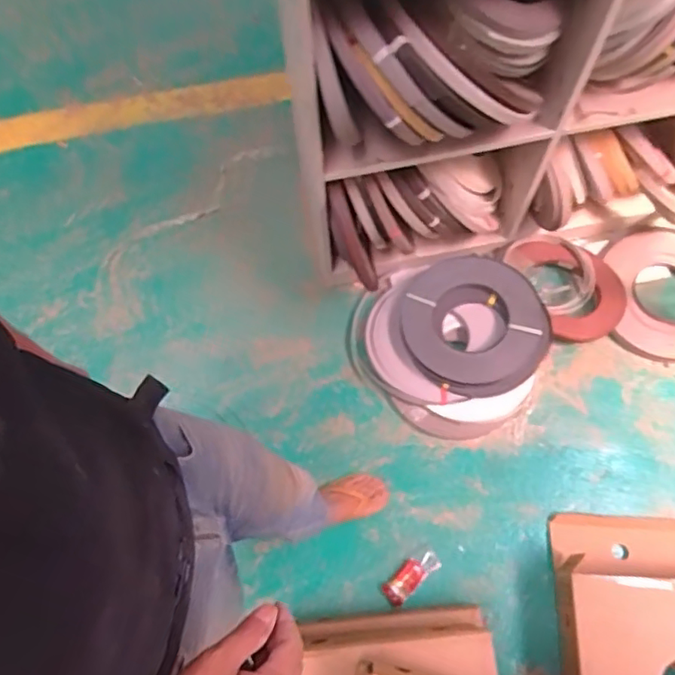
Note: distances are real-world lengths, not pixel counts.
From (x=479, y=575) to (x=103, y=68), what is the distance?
6.441 ft

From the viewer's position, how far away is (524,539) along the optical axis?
1.421 metres

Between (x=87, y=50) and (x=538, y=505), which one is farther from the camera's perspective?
(x=87, y=50)

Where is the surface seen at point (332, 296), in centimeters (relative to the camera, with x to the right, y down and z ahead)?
(-1.4, -11.9, 172.2)

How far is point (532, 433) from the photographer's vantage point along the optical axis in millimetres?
1505

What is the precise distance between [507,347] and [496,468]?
30.5 cm

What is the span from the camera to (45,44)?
6.827 ft

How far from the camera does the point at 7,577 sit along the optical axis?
278 mm

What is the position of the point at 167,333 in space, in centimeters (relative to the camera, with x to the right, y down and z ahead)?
(-47.6, -1.2, 166.6)

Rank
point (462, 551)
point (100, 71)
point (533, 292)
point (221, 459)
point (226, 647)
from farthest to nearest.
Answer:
1. point (100, 71)
2. point (533, 292)
3. point (462, 551)
4. point (221, 459)
5. point (226, 647)

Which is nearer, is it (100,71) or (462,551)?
(462,551)

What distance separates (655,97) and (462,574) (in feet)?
3.667

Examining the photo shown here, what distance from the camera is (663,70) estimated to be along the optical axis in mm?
1169

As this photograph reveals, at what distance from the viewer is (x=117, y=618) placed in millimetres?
369

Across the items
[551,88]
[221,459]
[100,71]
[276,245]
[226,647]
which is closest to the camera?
[226,647]

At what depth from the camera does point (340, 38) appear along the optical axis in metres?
1.000

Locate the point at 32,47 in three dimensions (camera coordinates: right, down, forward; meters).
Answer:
(-1.072, -1.022, 2.093)

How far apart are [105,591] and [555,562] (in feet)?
4.151

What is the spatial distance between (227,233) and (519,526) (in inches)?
45.51

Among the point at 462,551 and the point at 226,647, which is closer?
the point at 226,647

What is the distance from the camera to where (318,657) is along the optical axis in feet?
3.657

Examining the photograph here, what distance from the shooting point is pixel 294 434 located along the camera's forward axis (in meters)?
1.492

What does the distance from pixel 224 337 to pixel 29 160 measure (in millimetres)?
891
